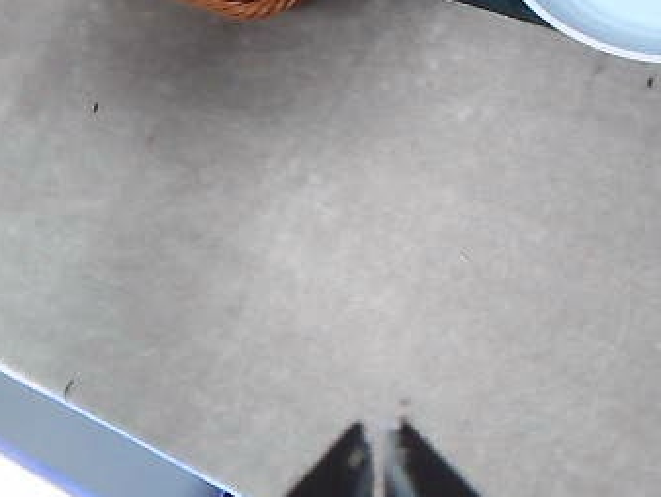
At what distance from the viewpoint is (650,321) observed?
374mm

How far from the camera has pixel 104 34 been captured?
518 mm

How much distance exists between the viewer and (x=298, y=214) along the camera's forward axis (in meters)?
0.447

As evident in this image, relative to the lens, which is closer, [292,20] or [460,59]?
[460,59]

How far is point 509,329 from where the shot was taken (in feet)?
1.295

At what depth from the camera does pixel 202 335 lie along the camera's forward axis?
0.450 meters

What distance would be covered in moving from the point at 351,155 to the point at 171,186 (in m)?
0.102

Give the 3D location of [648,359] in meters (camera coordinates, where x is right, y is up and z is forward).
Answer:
(0.136, -0.047, 0.371)

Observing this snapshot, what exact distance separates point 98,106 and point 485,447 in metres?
0.287

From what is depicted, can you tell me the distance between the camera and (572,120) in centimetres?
40.8

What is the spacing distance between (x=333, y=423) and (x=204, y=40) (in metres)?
0.223

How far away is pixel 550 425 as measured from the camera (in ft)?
1.242

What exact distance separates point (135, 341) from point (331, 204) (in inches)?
4.93

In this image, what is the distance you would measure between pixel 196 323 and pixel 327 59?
0.500 feet

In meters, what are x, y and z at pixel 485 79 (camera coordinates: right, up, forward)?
(0.076, 0.082, 0.428)

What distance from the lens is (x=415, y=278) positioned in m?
0.417

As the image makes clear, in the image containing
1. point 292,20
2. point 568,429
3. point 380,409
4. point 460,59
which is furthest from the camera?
point 292,20

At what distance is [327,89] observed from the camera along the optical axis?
1.500 feet

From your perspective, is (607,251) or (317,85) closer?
(607,251)

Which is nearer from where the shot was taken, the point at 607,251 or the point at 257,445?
the point at 607,251

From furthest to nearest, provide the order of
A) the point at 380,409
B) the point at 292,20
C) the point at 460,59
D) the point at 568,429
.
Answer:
the point at 292,20 > the point at 460,59 > the point at 380,409 > the point at 568,429

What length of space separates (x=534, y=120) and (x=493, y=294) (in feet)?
0.281

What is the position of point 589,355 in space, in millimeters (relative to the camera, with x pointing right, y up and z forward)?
(113, -47, 380)
